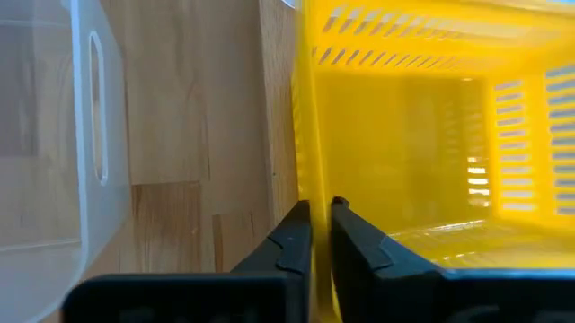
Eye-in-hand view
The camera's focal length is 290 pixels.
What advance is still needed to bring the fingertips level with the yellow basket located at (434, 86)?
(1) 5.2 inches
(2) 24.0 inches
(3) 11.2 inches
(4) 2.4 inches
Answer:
(1) 5.2 inches
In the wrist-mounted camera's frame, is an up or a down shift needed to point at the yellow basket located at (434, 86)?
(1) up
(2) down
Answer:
(1) up
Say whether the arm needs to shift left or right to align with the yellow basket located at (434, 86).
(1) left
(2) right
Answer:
(2) right
